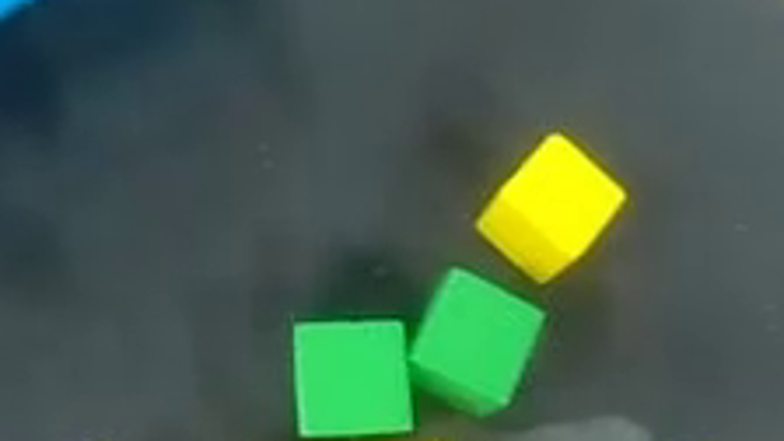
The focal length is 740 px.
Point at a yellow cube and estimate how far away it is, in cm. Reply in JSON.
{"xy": [558, 201], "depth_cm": 22.1}
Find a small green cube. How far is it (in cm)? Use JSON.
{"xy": [474, 341], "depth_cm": 20.1}
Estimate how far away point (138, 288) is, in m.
0.217
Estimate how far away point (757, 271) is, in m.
0.258
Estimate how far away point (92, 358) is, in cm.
20.6
